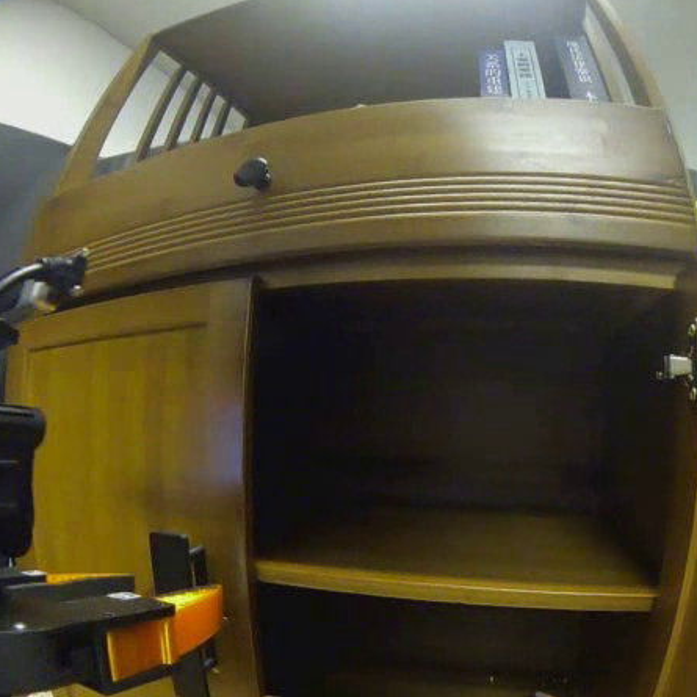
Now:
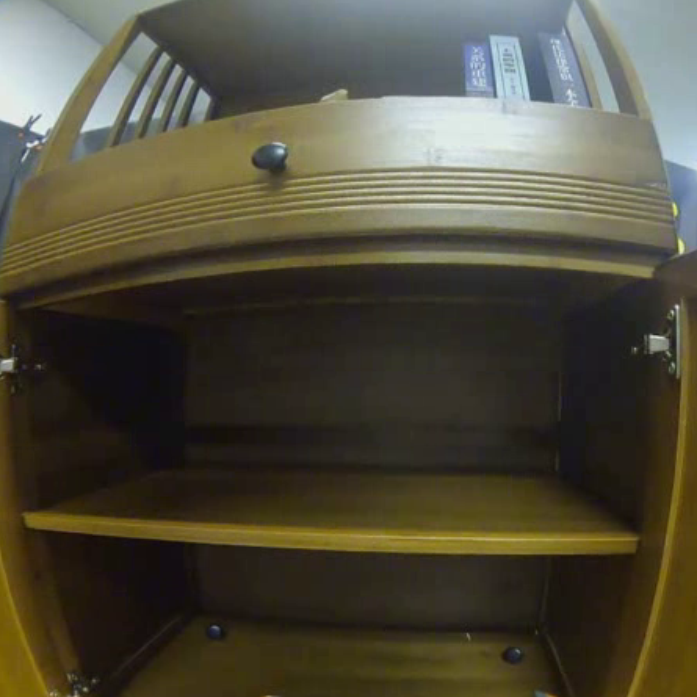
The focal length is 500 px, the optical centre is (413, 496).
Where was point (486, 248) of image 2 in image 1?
[483, 262]
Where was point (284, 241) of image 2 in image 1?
[273, 263]
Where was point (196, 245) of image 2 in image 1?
[190, 268]
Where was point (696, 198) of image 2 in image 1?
out of view
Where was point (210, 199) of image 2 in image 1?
[205, 222]
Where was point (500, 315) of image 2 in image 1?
[537, 342]
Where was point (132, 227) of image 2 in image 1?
[134, 251]
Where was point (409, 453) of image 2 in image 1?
[438, 486]
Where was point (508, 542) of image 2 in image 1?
[501, 591]
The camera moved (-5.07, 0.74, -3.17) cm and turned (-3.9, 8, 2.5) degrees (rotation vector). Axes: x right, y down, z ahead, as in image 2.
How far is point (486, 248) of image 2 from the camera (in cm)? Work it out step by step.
Same point in image 1: (483, 262)
Lens distortion: too large to triangulate
Estimated depth: about 29.3 cm
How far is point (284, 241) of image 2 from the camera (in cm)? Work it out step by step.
Same point in image 1: (273, 263)
Lens distortion: too large to triangulate
Estimated depth: about 29.2 cm
